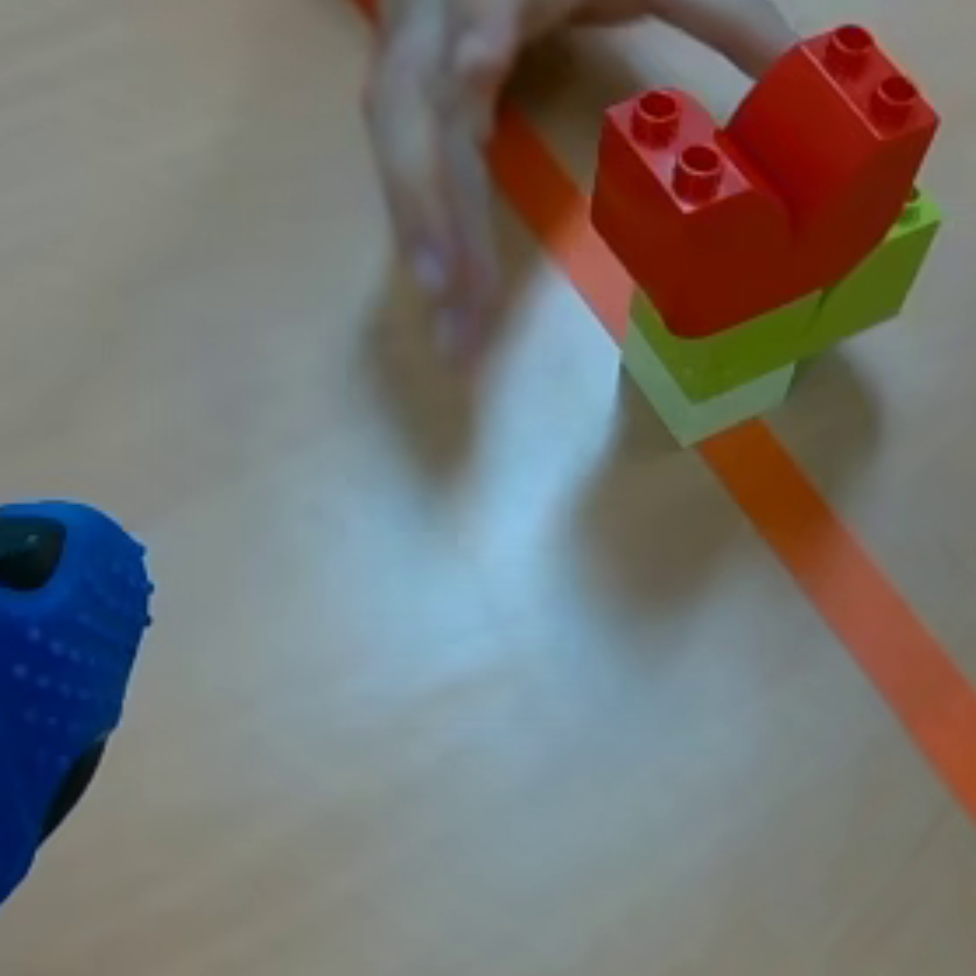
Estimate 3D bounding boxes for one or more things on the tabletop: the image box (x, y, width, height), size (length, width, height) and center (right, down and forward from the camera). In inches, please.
1. red and green toy block stack: [591, 24, 350, 420]; [3.1, 1.4, 3.9]; [2.4, -2.0, 12.5] in

